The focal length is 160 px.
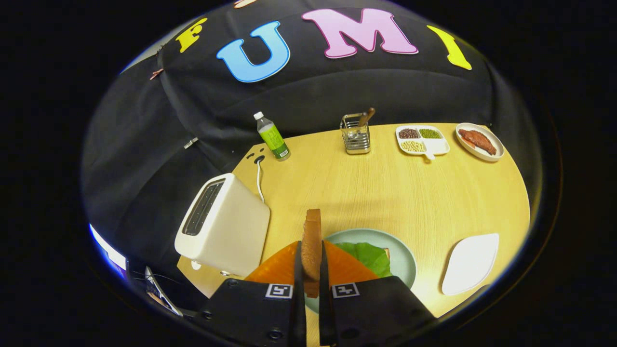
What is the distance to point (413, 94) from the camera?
1.368 feet

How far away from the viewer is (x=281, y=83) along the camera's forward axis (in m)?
0.507

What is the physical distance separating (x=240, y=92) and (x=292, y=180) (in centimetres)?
54.6

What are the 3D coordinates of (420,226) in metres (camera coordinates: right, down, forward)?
(0.200, 0.099, 0.233)

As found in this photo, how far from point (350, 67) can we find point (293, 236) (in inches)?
24.46

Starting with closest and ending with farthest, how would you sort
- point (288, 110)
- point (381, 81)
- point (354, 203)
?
point (354, 203), point (381, 81), point (288, 110)

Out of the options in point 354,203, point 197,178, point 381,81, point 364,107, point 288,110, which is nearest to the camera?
point 354,203

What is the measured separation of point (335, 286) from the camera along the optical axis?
0.215 ft

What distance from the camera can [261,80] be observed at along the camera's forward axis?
50.2cm

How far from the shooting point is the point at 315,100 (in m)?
0.553

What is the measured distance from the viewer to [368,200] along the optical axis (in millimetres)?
324

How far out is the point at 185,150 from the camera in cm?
69.8

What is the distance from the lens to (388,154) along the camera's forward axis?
410 millimetres

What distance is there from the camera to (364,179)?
37.4 cm

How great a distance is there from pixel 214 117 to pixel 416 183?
0.977m

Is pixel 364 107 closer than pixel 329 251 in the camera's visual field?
No

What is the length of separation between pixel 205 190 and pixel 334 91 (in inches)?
21.95

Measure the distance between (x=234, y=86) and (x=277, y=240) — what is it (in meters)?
0.735

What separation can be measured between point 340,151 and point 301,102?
0.294 meters

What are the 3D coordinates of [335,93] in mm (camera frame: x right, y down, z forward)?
(85, -375, 508)

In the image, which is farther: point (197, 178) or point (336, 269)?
point (197, 178)

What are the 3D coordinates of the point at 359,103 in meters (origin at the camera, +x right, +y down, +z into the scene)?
(0.176, -0.336, 0.520)

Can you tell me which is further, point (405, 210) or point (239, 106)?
point (239, 106)
